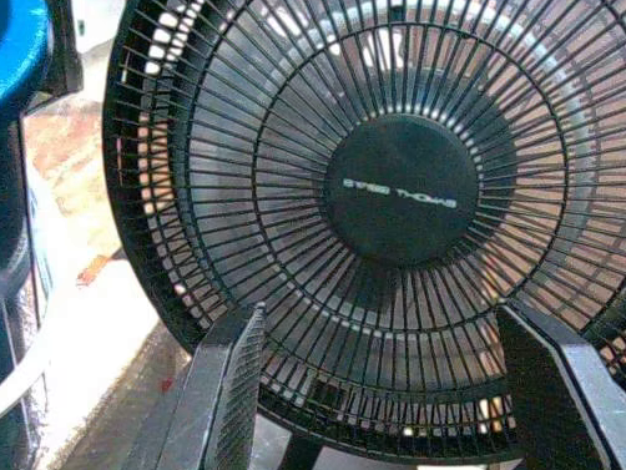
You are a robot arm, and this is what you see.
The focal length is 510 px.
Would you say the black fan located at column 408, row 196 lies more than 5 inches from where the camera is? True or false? true
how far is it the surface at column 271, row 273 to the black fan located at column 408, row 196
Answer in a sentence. From the surface at column 271, row 273 to the black fan located at column 408, row 196 it is 3.8 inches.
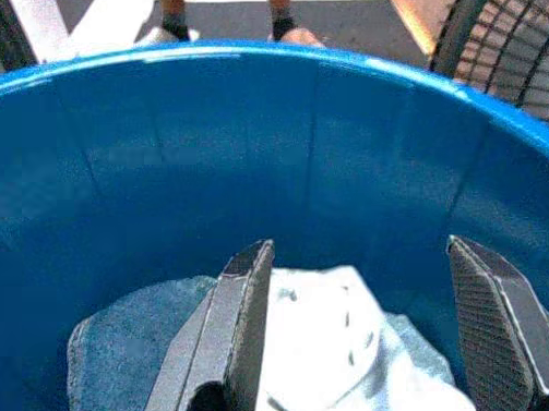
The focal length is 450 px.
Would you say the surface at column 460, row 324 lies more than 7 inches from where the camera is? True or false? false
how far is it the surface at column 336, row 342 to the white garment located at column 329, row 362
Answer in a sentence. From the surface at column 336, row 342 to the white garment located at column 329, row 362 it is 0.4 inches.
